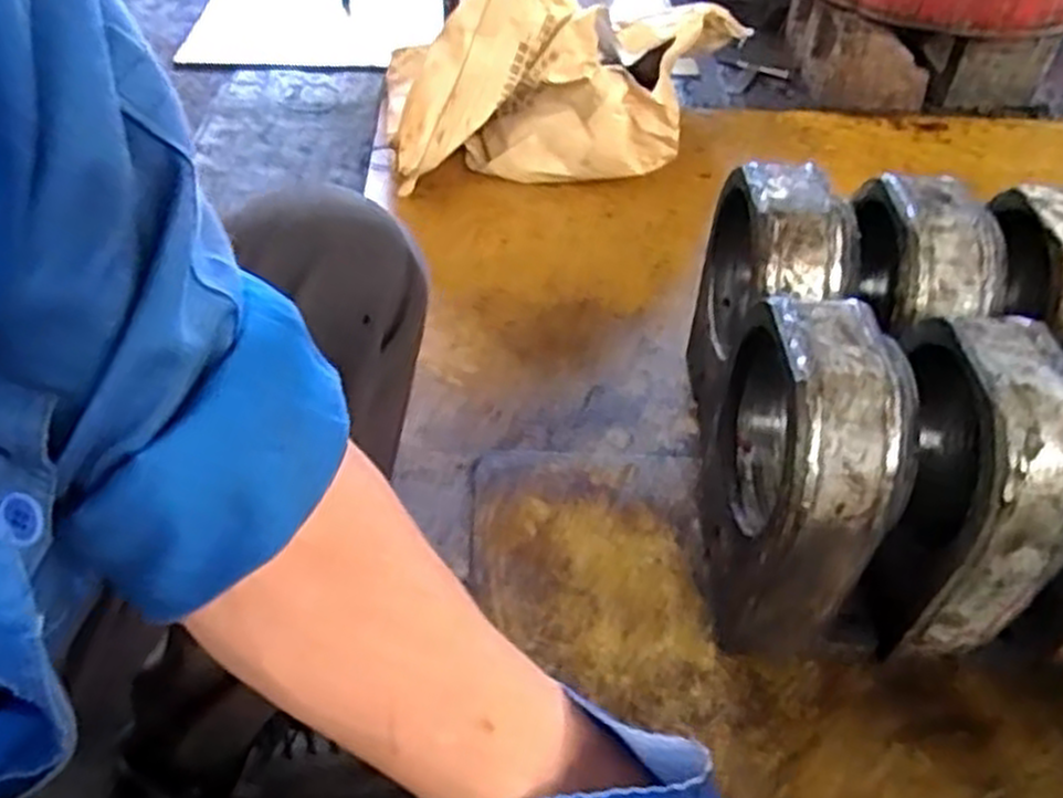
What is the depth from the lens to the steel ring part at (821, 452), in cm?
80.8
